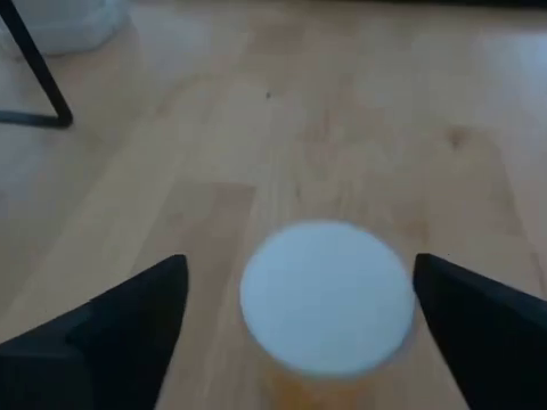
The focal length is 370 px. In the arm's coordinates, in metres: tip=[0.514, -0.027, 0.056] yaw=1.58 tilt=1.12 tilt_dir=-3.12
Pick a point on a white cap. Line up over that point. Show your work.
White cap: pixel (327, 297)
Where the gripper would land: (302, 272)
Gap right in the picture ≈ 0.005 m
Gap up in the picture ≈ -0.015 m
Picture right, in the arm's axes = (cos(yaw), sin(yaw)) = (cos(1.58), sin(1.58)) = (-0.009, 1.000)
Picture up, in the arm's axes = (-sin(yaw), cos(yaw)) = (-1.000, -0.009)
Move = gap right × picture right + gap up × picture up = 0.005 × (-0.009, 1.000) + (-0.015) × (-1.000, -0.009) = (0.015, 0.005) m
Goal = tip + move = (0.514, -0.027) + (0.015, 0.005) = (0.529, -0.022) m
Distance to move = √(0.015² + 0.005²) = 0.016 m
Lined up already (within 0.02 m)? 0.016 < 0.02, so yes
